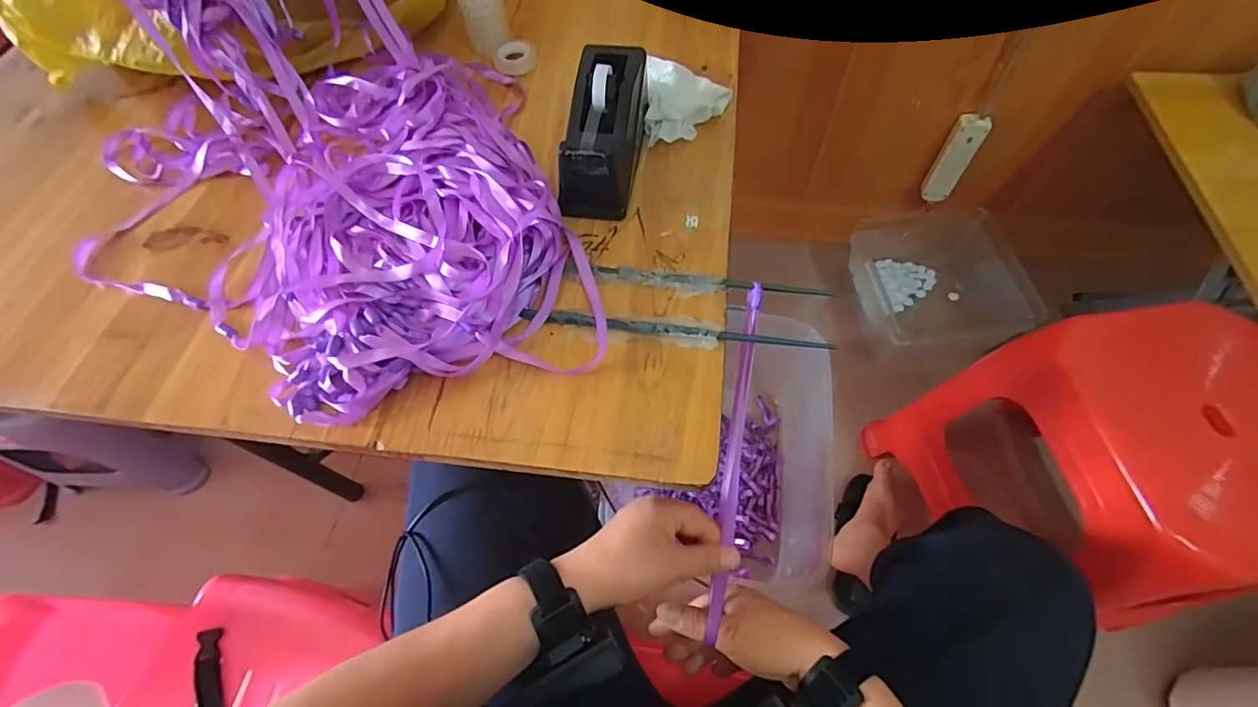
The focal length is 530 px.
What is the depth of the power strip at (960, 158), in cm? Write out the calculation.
Edges: (980, 114), (930, 203)
Actual size: about 20.8 cm
Apparent size = sqrt((980 - 930)^2 + (203 - 114)^2) = 102 px
Depth = focal length * actual size / apparent size = 530 * 20.8 / 102 = 108.1 cm
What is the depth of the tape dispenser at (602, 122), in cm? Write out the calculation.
Edges: (620, 46), (586, 218)
Actual size: about 15.3 cm
Apparent size = sqrt((620 - 586)^2 + (218 - 46)^2) = 175 px
Depth = focal length * actual size / apparent size = 530 * 15.3 / 175 = 46.3 cm
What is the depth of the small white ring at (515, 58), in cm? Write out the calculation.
Edges: (493, 59), (537, 59)
Actual size: about 4.7 cm
Apparent size = 537 - 493 = 44 px
Depth = focal length * actual size / apparent size = 530 * 4.7 / 44 = 56.6 cm
